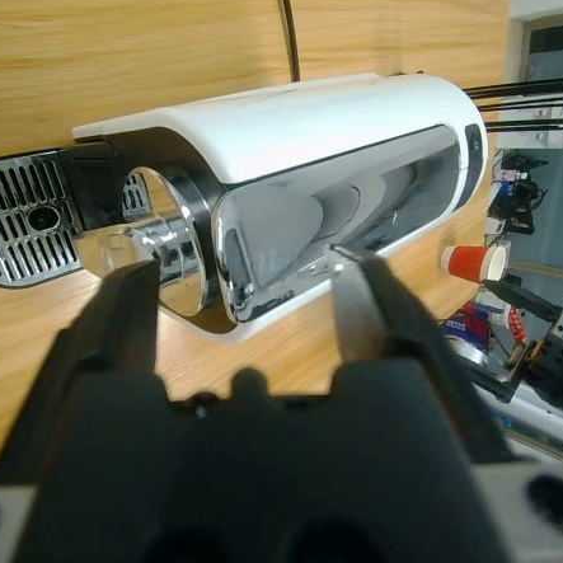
<question>Not the length, the width: how wide is the cup seen at 473,263 (millimetres)? A rough figure will do. Digits only.</question>
<answer>65</answer>
<question>the cup seen at 473,263 or the coffee machine seen at 233,191 nearer to camera</question>
<answer>coffee machine</answer>
